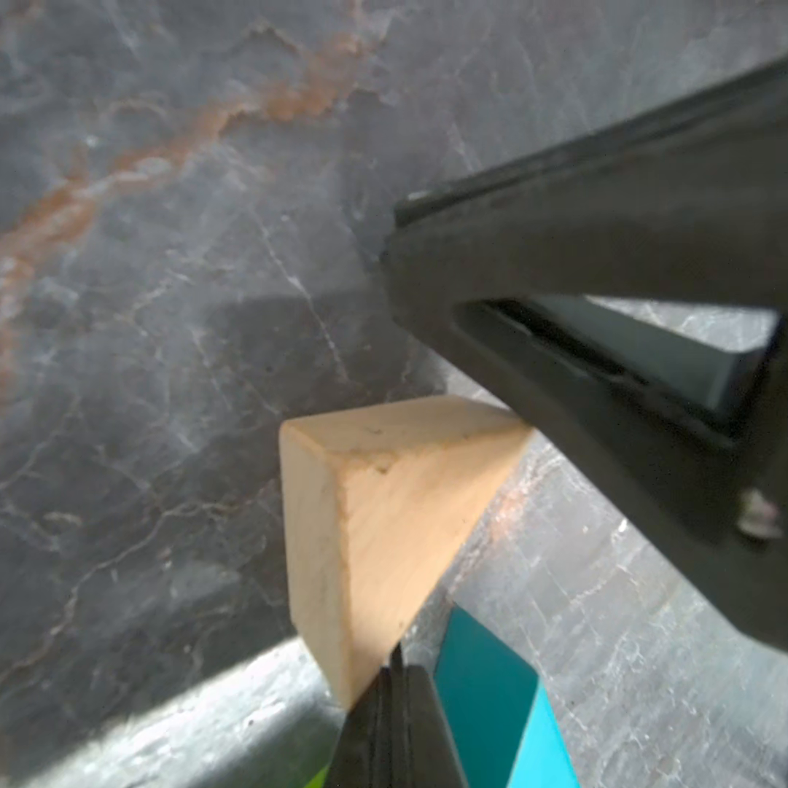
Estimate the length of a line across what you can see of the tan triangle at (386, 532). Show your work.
True span: about 3.5 cm
Opposite edges: (281, 463), (444, 570)
Apparent span = sqrt((444 - 281)^2 + (570 - 463)^2) = 195 px
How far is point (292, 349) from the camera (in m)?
0.09
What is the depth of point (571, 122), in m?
0.12
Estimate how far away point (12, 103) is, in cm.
6.6
